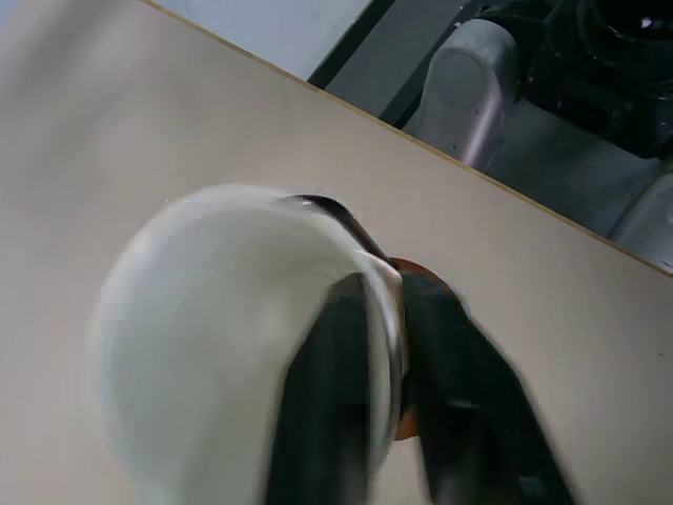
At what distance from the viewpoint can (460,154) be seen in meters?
0.438

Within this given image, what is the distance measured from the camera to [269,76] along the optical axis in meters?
0.317

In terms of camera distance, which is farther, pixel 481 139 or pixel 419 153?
pixel 481 139

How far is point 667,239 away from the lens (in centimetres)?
36.7

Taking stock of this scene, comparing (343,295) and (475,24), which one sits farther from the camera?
(475,24)

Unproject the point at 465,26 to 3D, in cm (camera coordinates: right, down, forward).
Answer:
(12.7, -22.5, 40.7)

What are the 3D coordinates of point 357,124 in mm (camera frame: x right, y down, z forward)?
(14, -90, 287)

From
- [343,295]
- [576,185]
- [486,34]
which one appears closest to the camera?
[343,295]

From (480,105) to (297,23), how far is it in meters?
0.587

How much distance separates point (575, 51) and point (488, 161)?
0.150 meters

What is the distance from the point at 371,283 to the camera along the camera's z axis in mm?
87

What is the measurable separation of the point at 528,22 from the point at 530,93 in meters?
0.065

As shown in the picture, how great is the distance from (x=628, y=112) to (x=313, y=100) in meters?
0.263

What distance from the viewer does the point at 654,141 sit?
0.356 metres

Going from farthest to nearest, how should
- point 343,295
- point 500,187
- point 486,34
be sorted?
point 486,34 → point 500,187 → point 343,295

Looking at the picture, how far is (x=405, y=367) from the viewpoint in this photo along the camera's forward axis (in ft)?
0.246

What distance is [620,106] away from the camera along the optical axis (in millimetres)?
341

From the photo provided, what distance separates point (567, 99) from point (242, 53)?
290mm

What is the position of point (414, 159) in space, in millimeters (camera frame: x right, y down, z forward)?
(51, -61, 269)

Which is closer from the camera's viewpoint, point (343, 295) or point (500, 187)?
point (343, 295)

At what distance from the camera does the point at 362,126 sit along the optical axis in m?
0.286

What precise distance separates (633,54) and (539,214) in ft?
0.602

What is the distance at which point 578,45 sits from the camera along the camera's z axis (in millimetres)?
340
